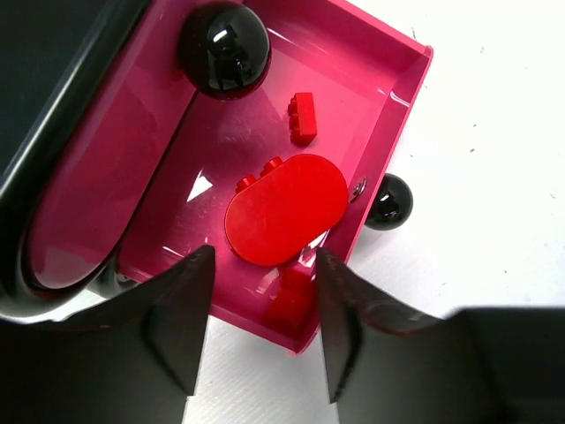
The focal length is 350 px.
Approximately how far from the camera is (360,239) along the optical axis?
0.857 ft

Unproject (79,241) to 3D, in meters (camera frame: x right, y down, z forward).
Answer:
(-0.058, 0.008, 0.102)

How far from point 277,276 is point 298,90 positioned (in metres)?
0.107

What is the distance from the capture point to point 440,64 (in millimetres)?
288

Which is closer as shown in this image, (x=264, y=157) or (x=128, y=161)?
(x=128, y=161)

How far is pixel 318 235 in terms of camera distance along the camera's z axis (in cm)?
16.3

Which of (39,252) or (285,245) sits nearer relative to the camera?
(39,252)

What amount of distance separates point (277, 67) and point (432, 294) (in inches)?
7.63

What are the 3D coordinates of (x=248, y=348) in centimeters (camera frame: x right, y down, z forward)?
(-1.9, 9.4, 24.4)

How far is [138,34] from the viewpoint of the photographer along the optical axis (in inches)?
3.38

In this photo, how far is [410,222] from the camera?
0.265 meters

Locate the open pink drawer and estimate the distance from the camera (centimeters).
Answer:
(402,106), 17.6 centimeters

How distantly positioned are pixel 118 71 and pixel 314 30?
14.7 cm

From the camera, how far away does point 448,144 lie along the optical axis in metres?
0.277

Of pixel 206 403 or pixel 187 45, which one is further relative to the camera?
pixel 206 403

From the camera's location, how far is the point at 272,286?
0.564ft

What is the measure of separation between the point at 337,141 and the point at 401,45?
0.060 m

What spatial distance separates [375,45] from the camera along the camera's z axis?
0.192 meters
